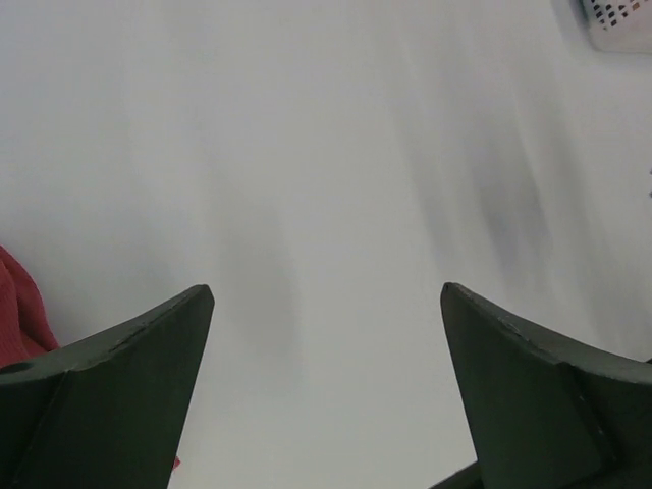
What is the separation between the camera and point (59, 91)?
0.241 m

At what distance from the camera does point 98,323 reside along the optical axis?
0.228 meters

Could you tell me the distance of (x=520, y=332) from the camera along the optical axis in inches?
3.69

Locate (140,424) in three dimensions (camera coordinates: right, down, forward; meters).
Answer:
(-0.045, 0.043, 0.092)

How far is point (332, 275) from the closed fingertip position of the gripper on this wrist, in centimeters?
14.7

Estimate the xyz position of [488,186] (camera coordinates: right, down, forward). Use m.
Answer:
(0.156, -0.057, 0.379)

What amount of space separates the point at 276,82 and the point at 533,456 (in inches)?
11.52

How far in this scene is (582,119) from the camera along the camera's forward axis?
0.464 m

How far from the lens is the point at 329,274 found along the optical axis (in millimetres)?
295

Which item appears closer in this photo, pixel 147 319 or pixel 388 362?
pixel 147 319

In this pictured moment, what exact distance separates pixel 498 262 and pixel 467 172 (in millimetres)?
90

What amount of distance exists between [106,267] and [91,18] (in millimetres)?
165

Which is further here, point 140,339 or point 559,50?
point 559,50

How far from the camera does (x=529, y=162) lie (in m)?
0.411

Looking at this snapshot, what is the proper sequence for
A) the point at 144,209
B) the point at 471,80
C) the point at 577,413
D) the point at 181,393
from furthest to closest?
1. the point at 471,80
2. the point at 144,209
3. the point at 181,393
4. the point at 577,413

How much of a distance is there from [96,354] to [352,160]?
26.4 cm

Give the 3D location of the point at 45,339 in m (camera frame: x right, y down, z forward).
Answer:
(-0.150, 0.050, 0.207)

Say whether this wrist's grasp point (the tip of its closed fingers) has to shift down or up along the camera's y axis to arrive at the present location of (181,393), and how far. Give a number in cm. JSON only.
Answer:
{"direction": "down", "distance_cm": 2.7}

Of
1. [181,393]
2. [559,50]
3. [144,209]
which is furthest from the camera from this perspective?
[559,50]

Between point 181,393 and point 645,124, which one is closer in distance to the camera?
point 181,393

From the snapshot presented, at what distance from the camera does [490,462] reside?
10.4cm

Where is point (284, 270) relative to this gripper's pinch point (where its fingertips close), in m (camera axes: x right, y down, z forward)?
(-0.029, 0.000, 0.132)

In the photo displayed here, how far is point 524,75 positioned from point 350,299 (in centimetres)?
33.3

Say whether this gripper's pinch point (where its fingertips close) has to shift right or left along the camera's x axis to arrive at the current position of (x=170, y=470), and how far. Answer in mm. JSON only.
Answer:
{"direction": "left", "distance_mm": 43}

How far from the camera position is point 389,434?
292 millimetres

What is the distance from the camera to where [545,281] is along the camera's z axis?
390 millimetres

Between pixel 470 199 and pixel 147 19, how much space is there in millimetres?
298
